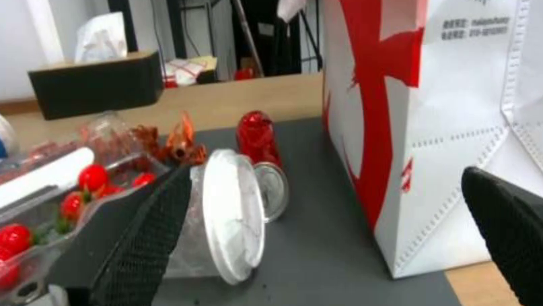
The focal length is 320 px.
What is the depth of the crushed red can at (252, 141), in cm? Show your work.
True span ~ 5.0 cm
Edge pixels: (238, 145), (274, 137)
Span in pixels = sqrt((274 - 238)**2 + (145 - 137)**2) = 37 px
Distance = focal length * true span / span in pixels = 320 * 5.0 / 37 = 43.2 cm
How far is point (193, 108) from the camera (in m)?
0.668
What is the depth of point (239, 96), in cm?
70.8
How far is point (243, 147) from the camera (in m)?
0.435
